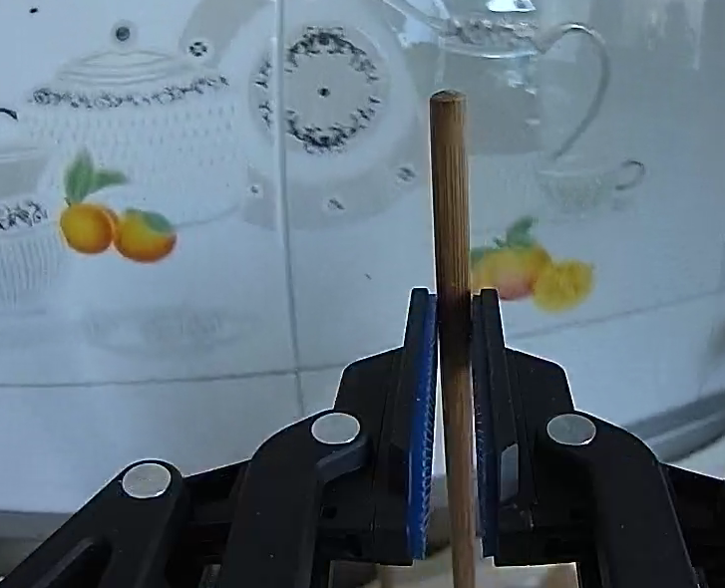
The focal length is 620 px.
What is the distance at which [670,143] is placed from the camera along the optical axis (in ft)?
1.206

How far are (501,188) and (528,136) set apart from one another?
1.39 inches

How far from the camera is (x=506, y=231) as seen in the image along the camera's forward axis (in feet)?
1.199

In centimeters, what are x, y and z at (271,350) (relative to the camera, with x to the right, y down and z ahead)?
(-5.4, 3.4, 36.4)

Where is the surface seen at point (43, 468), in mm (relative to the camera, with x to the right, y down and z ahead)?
(-217, 129, 368)

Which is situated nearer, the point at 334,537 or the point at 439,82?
the point at 334,537

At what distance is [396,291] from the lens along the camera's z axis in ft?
1.196

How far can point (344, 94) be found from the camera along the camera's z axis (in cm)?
31.0

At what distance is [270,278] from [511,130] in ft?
0.532

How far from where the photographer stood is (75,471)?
1.225 ft

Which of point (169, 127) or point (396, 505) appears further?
point (169, 127)

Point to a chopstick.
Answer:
(447,204)

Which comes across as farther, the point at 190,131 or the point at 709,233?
the point at 709,233

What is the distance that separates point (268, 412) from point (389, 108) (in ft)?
0.656

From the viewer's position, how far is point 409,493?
7.8 cm

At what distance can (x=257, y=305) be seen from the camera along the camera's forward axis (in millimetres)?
350

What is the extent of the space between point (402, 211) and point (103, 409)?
22.3cm

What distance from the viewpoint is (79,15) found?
0.263 meters
